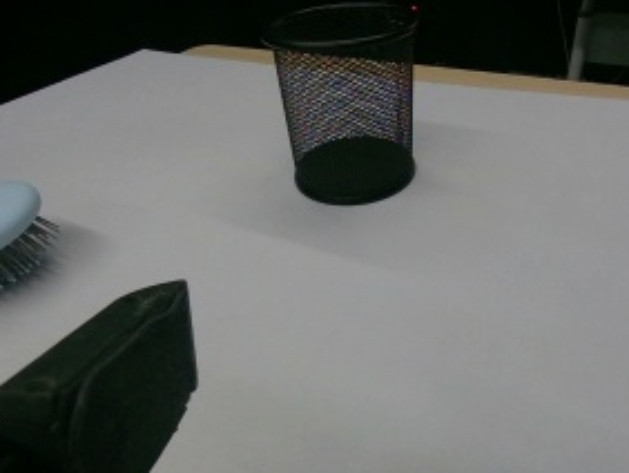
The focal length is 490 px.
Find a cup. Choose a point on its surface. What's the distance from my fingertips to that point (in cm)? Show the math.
Where the fingertips would meet: pixel (411, 295), depth ≈ 11.2 cm
Cup: pixel (340, 43), depth ≈ 24.3 cm
Forward = object depth - fingertip depth = 24.3 - 11.2 = 13.1 cm
Right of the fingertips ≈ -2.6 cm
Down from the fingertips ≈ -11.9 cm
Distance = √(forward² + right² + down²) = √(13.1² + (-2.6)² + (-11.9)²) = 17.9 cm
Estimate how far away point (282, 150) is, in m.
0.373
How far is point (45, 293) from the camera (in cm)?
26.5
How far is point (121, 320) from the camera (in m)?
0.068
